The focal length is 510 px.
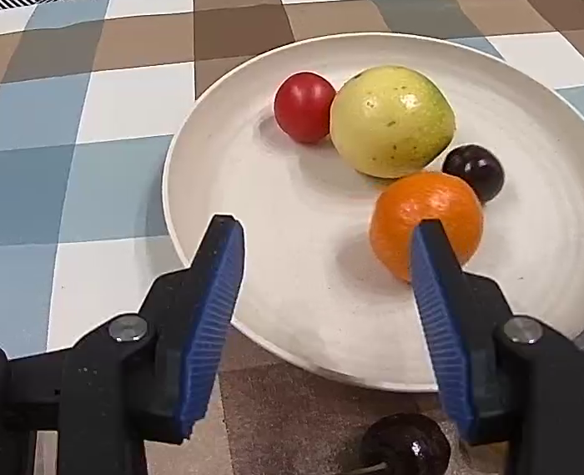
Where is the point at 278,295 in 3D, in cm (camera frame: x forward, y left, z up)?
(21.9, 0.6, -2.5)

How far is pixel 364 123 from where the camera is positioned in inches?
9.06

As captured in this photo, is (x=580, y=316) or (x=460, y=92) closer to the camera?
(x=580, y=316)

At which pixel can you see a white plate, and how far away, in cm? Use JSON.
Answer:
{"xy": [550, 268], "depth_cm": 22.1}

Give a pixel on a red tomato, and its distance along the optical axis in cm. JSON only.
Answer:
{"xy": [305, 107], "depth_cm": 25.9}

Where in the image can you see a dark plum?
(475, 172)

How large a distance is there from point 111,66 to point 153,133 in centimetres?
8.5

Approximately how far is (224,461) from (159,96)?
226mm

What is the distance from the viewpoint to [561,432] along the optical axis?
0.196 ft

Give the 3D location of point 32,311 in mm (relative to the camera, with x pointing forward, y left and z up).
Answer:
(218, 119, -41)

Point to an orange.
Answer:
(416,218)

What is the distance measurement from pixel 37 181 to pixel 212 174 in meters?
0.10

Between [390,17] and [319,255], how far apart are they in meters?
0.24

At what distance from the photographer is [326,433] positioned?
7.47 inches

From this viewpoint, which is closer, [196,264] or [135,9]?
[196,264]

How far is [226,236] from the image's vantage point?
11.1 centimetres

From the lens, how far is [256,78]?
0.928ft

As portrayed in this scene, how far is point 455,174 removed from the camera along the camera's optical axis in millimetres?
224

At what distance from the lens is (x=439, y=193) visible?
195mm

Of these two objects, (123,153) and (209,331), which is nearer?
(209,331)

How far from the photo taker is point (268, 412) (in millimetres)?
195

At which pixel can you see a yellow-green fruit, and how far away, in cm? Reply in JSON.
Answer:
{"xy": [393, 122], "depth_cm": 22.6}
